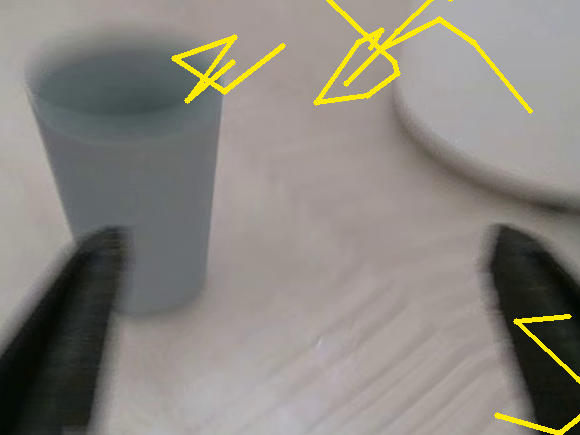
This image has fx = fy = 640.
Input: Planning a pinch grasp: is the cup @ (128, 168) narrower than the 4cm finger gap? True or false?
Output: False
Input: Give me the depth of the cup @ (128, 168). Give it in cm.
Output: 24.9cm
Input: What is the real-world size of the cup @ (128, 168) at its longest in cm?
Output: 12.8cm
